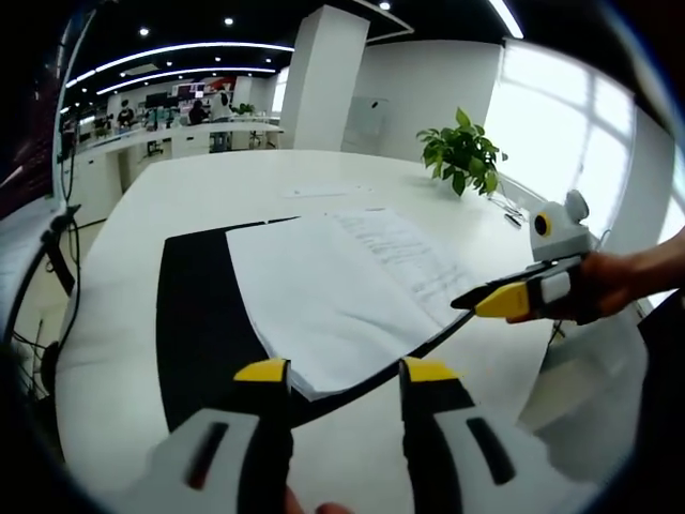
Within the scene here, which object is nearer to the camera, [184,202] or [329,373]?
[329,373]

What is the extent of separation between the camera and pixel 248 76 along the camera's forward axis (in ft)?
16.469

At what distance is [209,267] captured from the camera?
264 mm

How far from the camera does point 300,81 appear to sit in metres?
2.136

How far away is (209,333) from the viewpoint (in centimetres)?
18.9

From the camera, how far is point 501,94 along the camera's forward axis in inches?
60.20

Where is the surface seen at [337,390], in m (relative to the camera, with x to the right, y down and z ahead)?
(-0.007, 0.115, 0.171)

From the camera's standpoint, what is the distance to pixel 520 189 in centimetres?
172.6

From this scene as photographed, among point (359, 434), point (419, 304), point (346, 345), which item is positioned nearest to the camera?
point (359, 434)

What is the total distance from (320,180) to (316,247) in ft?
1.229

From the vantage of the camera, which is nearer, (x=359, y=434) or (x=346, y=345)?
(x=359, y=434)

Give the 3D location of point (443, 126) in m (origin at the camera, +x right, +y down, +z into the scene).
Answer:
(1.201, -1.592, 2.241)

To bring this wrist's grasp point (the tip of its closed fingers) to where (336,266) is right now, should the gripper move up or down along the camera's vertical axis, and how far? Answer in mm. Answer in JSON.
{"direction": "up", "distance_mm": 46}

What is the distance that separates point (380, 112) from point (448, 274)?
10.822 ft

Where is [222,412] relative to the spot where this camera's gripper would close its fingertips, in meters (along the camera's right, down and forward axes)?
(-0.047, -0.004, -0.059)

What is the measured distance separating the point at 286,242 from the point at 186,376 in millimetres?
239

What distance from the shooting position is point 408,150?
2.738 metres

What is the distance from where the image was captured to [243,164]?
27.15 inches

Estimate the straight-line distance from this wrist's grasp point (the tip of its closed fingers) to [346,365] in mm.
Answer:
89

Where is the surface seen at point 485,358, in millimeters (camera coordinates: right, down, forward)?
(177, 128, 224)

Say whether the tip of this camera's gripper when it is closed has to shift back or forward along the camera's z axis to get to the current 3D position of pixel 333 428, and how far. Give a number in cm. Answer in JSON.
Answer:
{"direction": "forward", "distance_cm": 3.0}

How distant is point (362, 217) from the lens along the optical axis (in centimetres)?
44.6

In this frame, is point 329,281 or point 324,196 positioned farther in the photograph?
point 324,196

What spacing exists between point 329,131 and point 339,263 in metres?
2.948

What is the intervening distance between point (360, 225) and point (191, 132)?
222.0cm

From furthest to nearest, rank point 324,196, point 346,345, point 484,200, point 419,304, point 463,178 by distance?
point 484,200 → point 463,178 → point 324,196 → point 419,304 → point 346,345

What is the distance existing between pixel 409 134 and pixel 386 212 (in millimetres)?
2753
